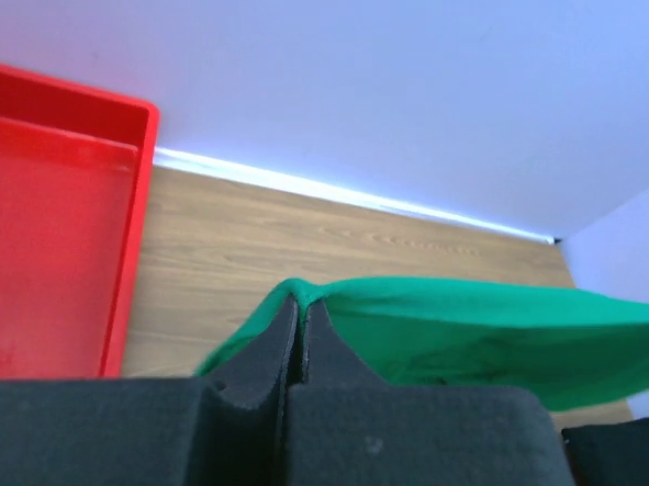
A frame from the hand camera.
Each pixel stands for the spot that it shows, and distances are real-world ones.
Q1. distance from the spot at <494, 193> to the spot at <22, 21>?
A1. Around 76.1 centimetres

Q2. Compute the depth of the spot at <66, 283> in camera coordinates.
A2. Around 48.0 centimetres

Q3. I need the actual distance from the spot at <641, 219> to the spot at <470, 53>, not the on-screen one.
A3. Around 57.1 centimetres

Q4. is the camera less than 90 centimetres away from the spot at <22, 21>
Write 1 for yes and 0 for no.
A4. 1

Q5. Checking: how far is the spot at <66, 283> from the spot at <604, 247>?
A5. Around 99.5 centimetres

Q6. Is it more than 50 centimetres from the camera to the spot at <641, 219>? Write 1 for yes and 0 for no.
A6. 1

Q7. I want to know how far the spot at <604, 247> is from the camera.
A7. Around 91.8 centimetres

